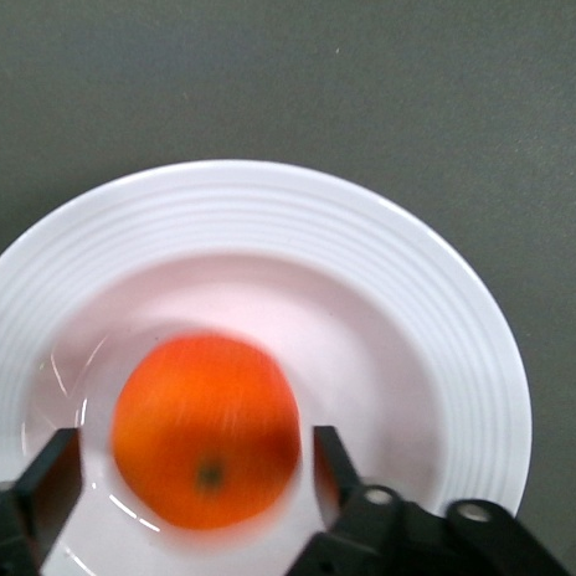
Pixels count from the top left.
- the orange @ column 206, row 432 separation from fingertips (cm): 2.6
